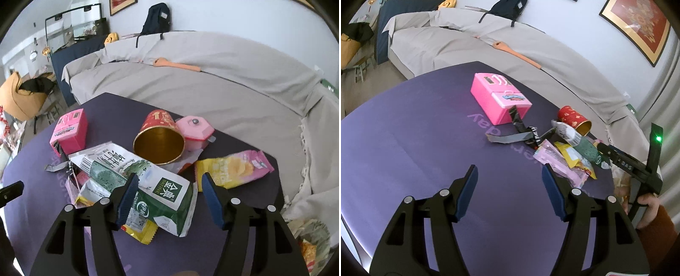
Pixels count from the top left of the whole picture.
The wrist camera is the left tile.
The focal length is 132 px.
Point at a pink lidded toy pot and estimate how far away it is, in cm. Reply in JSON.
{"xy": [197, 131], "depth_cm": 21.0}
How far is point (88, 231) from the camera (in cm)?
11.3
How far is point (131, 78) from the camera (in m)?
0.68
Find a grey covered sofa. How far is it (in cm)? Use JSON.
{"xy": [191, 85], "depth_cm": 51.8}
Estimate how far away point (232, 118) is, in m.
0.35
